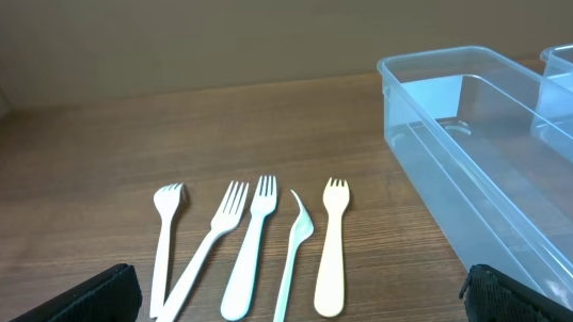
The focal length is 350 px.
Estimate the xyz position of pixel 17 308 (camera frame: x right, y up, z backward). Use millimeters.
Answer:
(-221, -122, -295)

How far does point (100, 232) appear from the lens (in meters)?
0.356

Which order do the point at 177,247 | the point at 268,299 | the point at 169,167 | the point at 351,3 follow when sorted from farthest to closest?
the point at 351,3 → the point at 169,167 → the point at 177,247 → the point at 268,299

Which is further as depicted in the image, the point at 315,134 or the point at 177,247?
the point at 315,134

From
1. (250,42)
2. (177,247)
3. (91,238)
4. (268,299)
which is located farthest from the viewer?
(250,42)

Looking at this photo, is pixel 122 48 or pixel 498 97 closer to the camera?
pixel 498 97

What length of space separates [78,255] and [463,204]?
343 mm

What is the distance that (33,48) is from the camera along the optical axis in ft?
1.918

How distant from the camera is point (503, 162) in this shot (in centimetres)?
36.9

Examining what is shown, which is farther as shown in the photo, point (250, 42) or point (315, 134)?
point (250, 42)

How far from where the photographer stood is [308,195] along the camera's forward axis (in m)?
0.364

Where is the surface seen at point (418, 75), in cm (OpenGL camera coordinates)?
(15.5, 10.1, -39.7)

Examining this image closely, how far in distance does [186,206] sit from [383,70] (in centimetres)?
25.5

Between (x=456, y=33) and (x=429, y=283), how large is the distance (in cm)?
46.0

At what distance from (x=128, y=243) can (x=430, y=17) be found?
0.536m

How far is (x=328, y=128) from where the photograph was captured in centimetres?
46.8

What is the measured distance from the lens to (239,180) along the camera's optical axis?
399 mm

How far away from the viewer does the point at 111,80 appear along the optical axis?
0.616 metres

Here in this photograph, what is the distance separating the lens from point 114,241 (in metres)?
0.344

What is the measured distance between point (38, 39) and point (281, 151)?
1.501 ft

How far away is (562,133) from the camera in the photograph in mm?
312

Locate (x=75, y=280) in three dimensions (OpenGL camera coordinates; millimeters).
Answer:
(-185, -105, -311)

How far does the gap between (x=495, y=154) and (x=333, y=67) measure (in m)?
0.310
